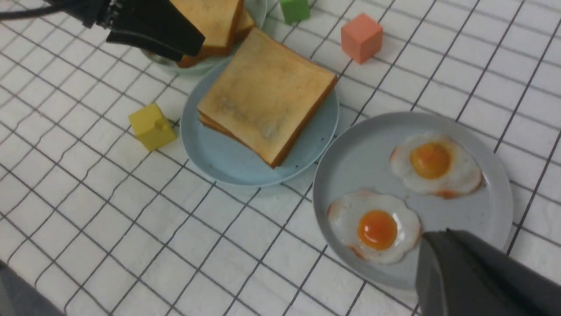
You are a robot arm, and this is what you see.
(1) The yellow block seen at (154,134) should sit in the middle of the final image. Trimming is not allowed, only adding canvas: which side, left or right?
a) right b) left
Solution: b
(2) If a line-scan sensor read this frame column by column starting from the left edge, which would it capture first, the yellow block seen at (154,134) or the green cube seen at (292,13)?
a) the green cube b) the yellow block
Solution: b
